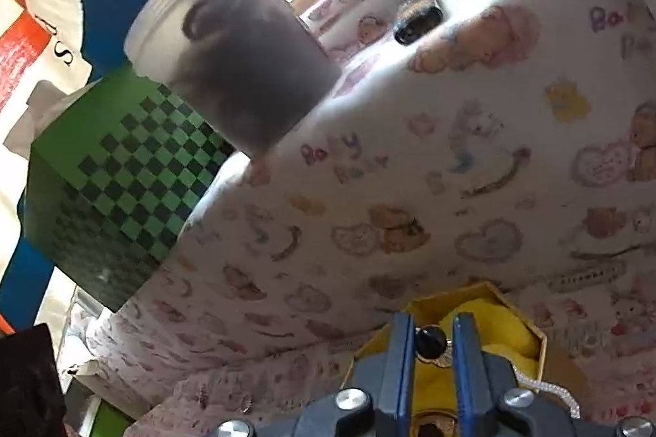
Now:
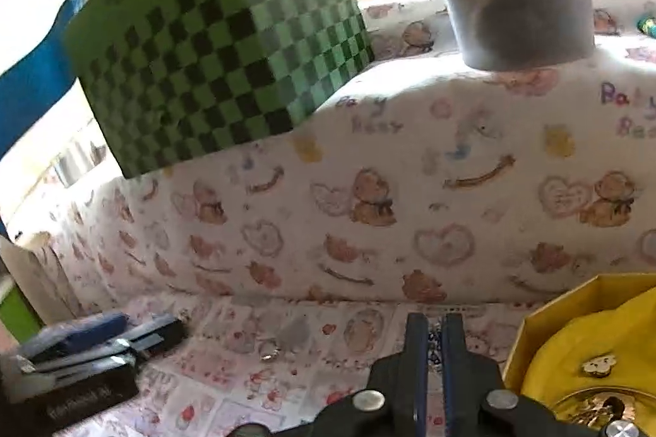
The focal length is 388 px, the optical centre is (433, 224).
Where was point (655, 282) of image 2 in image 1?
[463, 298]
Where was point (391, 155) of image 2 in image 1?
[229, 252]
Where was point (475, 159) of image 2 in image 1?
[275, 237]
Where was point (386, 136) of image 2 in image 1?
[217, 242]
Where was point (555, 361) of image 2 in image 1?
hidden
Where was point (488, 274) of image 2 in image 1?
[354, 311]
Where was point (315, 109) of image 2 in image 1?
[176, 237]
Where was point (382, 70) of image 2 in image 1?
[218, 175]
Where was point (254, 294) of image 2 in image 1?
[237, 359]
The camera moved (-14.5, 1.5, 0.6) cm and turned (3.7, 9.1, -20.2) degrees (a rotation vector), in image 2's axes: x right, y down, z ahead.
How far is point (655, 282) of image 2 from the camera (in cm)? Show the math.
In image 1: (463, 298)
Lens distortion: too large to triangulate
Depth ≈ 17.6 cm
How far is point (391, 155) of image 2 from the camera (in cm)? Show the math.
In image 1: (229, 252)
Lens distortion: too large to triangulate
Depth ≈ 19.7 cm
